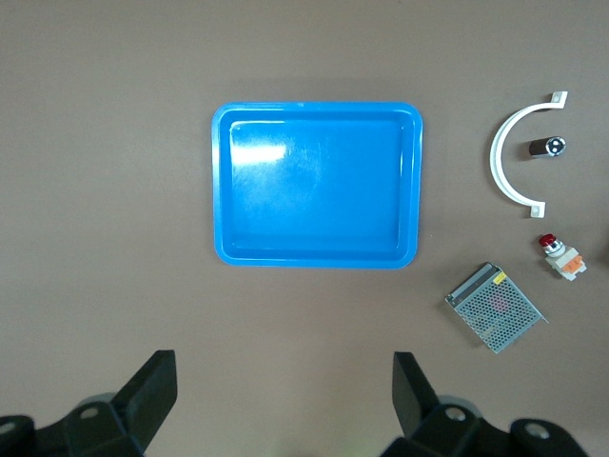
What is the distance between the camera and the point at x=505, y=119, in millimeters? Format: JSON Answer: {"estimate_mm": 598}
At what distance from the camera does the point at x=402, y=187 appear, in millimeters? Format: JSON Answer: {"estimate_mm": 613}
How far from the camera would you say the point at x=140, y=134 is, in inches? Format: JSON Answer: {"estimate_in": 24.7}
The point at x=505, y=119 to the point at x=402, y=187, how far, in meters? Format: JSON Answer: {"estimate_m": 0.198}
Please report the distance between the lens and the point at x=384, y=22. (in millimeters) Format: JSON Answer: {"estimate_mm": 585}
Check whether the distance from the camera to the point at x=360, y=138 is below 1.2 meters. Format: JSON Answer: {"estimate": true}
